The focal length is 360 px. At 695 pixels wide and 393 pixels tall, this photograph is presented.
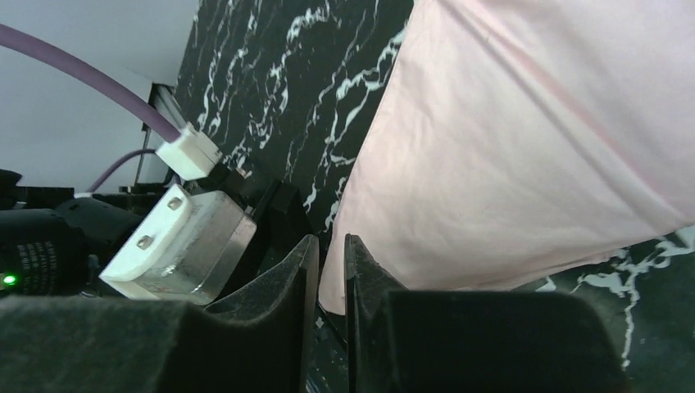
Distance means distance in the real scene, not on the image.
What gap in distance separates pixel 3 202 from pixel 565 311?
300 millimetres

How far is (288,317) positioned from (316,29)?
340 millimetres

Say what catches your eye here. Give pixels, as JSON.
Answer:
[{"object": "pink umbrella", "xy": [524, 147]}]

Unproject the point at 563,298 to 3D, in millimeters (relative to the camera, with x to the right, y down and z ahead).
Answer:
(21, 9, 34)

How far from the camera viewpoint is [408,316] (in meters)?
0.033

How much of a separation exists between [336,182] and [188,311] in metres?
0.301

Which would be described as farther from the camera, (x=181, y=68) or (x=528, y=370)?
(x=181, y=68)

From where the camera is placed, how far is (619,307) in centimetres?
19.3

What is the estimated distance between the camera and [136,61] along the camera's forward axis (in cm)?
58.4

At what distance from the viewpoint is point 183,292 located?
0.182m

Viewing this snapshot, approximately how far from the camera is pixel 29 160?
0.576m

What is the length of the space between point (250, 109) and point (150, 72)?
0.993 ft

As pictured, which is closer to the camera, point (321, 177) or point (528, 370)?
point (528, 370)

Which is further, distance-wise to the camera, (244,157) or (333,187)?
(244,157)

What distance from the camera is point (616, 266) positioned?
19.3 centimetres

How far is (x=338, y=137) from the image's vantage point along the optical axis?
334 millimetres

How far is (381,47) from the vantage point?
0.301 m

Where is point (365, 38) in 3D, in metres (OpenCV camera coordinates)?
(0.016, -0.142, 0.312)
